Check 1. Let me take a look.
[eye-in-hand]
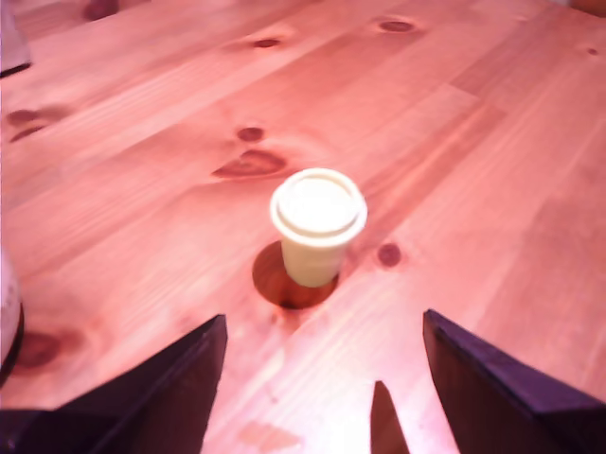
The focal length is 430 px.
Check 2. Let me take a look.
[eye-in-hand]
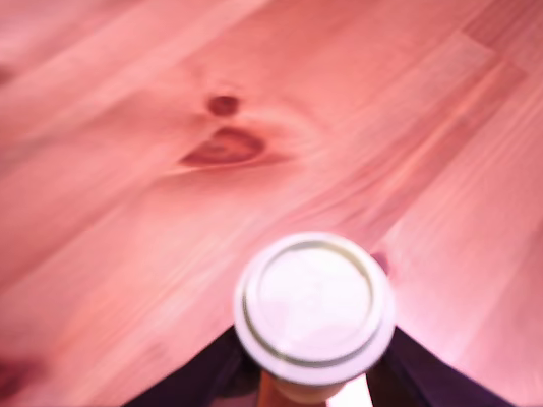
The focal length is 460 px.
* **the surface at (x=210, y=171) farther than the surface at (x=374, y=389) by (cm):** 10.2
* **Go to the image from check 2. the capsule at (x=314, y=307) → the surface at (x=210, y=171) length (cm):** 12.6
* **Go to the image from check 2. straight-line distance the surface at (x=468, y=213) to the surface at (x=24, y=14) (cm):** 25.2
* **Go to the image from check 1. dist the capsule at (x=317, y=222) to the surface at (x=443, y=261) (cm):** 7.5
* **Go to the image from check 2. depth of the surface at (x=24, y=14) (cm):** 25.8
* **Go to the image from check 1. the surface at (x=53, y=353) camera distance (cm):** 15.9
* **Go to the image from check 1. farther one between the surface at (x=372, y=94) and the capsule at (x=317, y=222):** surface at (x=372, y=94)
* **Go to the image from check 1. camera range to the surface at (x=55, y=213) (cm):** 20.2
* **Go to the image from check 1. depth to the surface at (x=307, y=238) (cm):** 15.4
